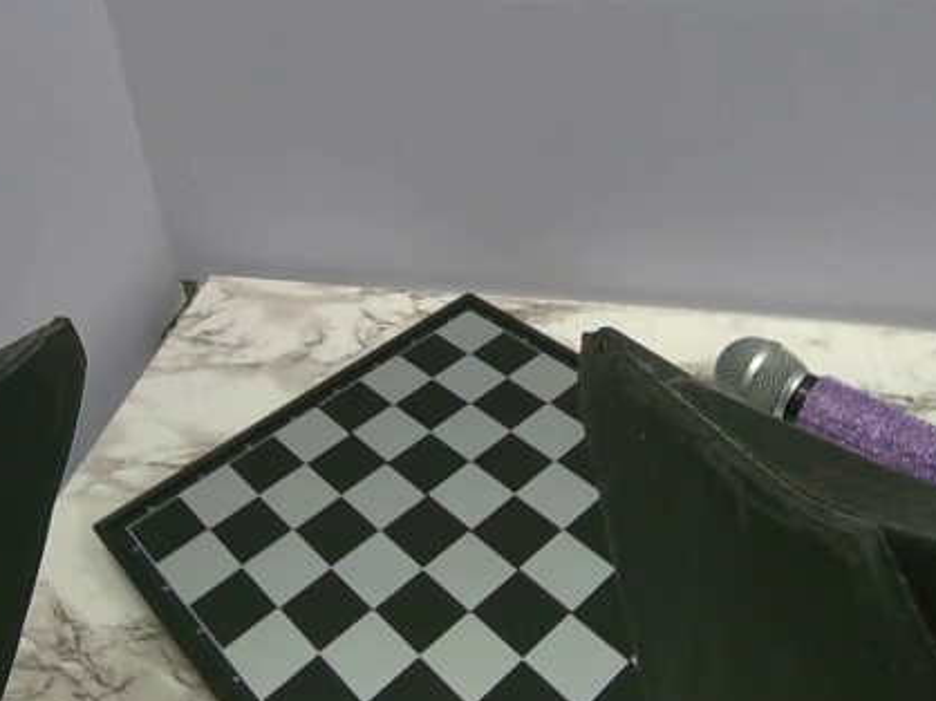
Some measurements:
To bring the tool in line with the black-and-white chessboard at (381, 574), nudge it right.
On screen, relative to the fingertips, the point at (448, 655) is lower.
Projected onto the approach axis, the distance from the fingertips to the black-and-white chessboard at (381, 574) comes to 83 mm.
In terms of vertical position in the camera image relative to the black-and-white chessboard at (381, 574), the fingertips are further up.
